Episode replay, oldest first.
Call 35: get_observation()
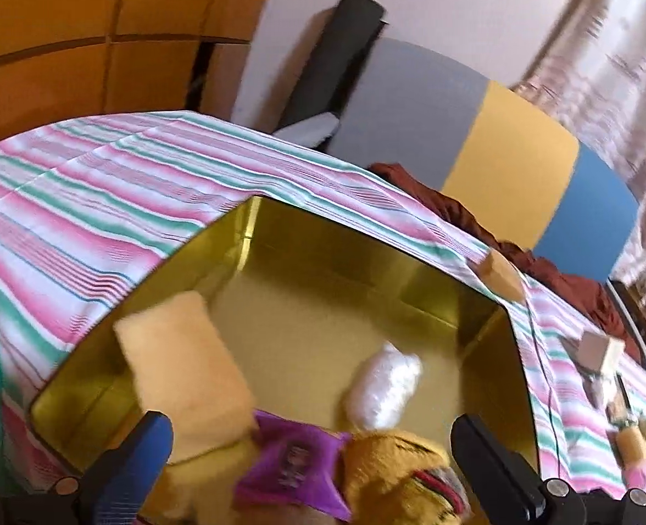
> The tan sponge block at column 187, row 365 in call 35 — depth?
15.0 centimetres
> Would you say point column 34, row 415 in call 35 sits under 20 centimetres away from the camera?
Yes
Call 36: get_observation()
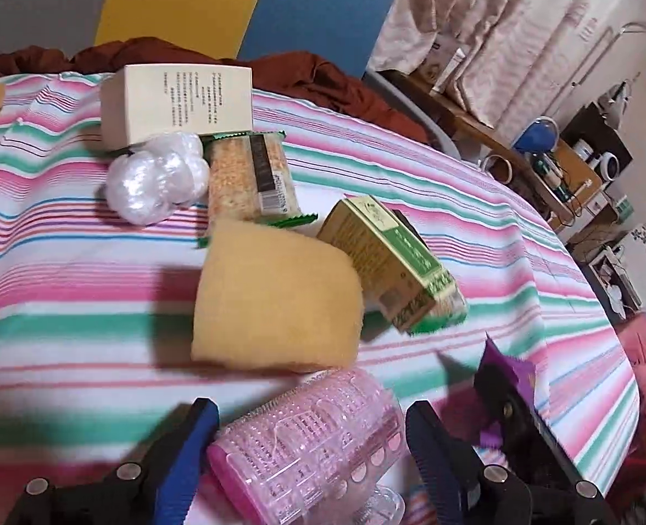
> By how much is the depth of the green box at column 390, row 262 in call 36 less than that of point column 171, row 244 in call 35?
11.9 centimetres
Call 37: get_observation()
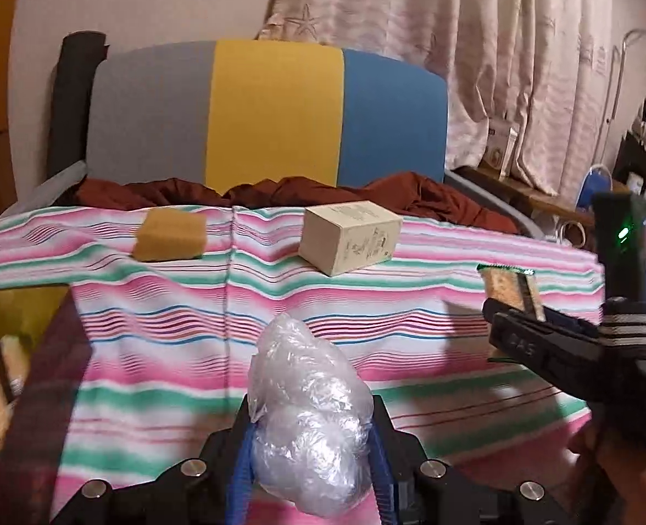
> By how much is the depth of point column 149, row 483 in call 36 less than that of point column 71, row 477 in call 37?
5.1 centimetres
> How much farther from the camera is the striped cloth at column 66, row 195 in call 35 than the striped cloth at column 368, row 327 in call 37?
4.5 centimetres
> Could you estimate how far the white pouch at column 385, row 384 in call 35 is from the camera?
19.2 centimetres
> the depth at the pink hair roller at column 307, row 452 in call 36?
8.6 centimetres
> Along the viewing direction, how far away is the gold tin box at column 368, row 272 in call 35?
32.4 centimetres
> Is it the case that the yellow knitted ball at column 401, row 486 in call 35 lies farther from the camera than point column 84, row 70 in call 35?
No
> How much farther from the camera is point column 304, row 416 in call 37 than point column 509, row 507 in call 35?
3.4 centimetres
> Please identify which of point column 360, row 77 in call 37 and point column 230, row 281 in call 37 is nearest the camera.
Point column 230, row 281 in call 37
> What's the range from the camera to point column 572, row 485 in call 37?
13.1 centimetres
